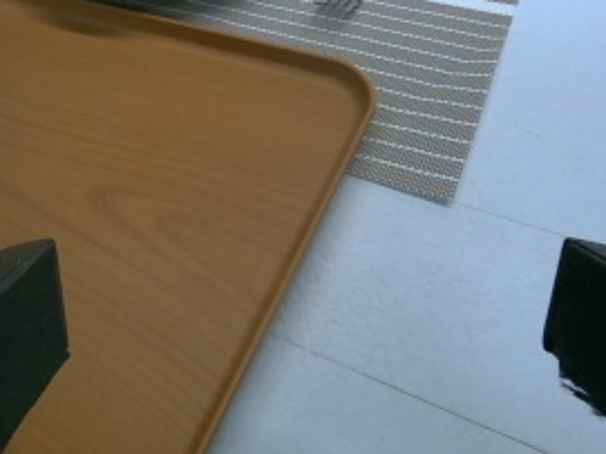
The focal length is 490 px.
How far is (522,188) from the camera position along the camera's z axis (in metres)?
0.233

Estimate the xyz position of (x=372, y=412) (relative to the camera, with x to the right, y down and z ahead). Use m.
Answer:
(0.025, 0.068, 0.179)

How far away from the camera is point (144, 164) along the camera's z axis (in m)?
0.241

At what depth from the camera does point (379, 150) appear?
24.6 centimetres

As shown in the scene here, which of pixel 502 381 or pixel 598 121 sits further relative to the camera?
pixel 598 121

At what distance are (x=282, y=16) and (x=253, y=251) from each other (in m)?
0.172

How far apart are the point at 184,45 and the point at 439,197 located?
0.175 meters

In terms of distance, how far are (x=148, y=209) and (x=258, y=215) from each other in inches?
2.09

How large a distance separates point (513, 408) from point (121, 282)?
0.529 ft

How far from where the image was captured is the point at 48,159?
0.245 m

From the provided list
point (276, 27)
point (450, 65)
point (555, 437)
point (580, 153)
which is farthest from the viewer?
point (276, 27)

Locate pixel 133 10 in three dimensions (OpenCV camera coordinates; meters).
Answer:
(-0.113, -0.145, 0.313)

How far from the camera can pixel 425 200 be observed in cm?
23.0

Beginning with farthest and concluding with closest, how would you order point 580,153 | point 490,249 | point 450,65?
point 450,65
point 580,153
point 490,249

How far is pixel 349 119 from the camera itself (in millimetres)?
253

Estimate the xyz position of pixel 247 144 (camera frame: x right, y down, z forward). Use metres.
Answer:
(-0.029, -0.042, 0.247)

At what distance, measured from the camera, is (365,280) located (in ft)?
0.684

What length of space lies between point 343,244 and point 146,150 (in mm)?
113

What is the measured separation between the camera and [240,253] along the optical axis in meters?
0.212

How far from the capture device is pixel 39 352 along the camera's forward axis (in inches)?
3.01

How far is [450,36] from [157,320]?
0.762 ft

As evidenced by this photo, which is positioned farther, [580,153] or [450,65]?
[450,65]
